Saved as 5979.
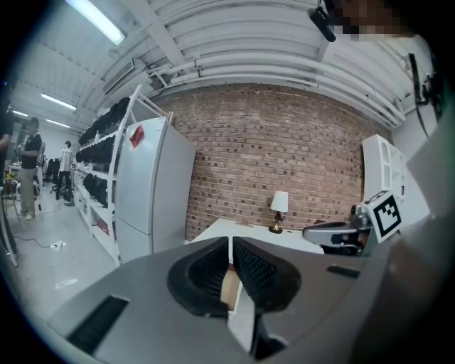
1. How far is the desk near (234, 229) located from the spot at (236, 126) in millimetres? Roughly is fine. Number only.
1109
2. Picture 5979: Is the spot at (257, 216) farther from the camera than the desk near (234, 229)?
Yes.
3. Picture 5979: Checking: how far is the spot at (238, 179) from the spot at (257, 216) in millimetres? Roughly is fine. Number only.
432
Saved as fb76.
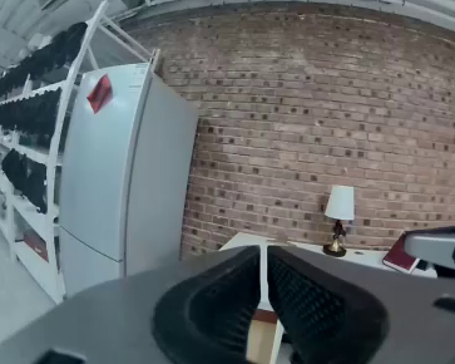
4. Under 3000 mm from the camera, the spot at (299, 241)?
Yes.
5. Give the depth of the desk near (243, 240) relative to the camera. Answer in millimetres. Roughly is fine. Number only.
1094
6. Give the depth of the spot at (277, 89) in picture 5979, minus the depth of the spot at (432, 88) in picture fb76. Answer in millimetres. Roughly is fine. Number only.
348
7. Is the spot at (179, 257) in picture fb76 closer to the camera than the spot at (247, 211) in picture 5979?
No.
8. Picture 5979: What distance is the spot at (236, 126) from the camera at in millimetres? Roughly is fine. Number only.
1160
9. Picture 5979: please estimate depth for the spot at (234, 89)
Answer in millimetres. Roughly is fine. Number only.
1196
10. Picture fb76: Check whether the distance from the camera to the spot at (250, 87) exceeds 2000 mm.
No.
